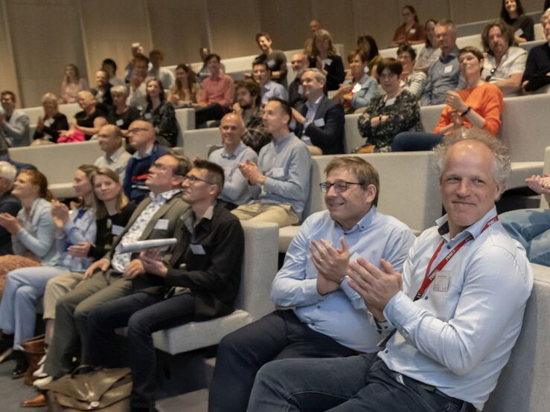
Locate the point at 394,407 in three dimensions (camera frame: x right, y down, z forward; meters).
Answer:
(0.30, 0.50, 1.79)

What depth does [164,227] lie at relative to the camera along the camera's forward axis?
3616 mm

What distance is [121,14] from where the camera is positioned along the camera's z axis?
13477mm

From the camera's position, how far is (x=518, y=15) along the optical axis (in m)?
6.89

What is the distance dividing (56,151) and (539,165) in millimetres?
4903

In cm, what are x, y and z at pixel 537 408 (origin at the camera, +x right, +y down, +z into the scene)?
(62, 48, 170)

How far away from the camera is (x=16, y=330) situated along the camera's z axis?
4212 mm

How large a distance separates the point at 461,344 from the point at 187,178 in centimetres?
176

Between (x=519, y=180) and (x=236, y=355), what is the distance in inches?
75.2

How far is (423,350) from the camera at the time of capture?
68.3 inches

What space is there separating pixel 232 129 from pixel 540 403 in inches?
125

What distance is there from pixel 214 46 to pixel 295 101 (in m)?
8.70

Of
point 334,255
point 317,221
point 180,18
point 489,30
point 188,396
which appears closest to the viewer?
point 334,255

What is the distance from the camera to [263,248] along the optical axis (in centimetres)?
324

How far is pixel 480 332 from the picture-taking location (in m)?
1.67

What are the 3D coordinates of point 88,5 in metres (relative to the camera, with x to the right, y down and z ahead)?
(-3.17, -3.43, 13.09)

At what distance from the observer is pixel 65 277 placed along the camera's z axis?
162 inches

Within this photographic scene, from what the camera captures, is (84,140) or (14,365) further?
(84,140)

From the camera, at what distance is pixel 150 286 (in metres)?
3.51

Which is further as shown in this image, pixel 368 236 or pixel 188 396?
pixel 188 396

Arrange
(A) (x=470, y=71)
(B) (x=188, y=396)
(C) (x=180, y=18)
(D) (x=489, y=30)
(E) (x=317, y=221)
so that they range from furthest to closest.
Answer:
(C) (x=180, y=18), (D) (x=489, y=30), (A) (x=470, y=71), (B) (x=188, y=396), (E) (x=317, y=221)

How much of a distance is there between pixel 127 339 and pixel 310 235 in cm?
105

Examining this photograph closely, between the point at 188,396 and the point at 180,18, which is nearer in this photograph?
the point at 188,396
